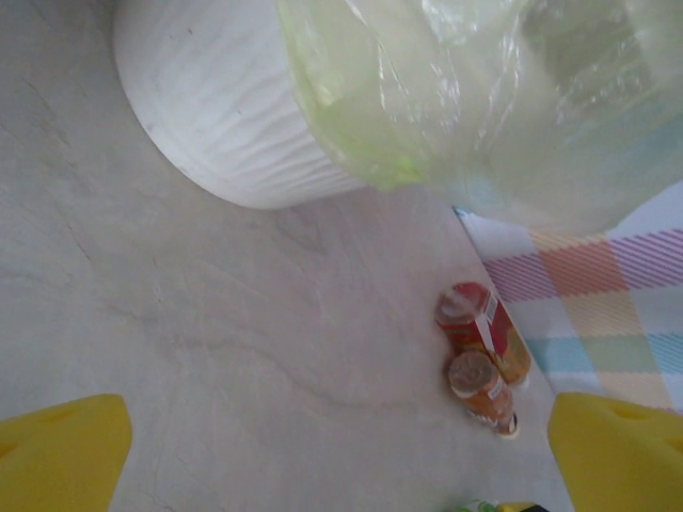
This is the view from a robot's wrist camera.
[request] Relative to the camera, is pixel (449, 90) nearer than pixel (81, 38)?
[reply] yes
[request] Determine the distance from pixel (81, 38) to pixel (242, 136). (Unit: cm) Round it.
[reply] 14 centimetres
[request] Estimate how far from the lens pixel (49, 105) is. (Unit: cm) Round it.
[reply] 26 centimetres
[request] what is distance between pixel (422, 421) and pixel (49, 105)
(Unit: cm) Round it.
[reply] 44 centimetres
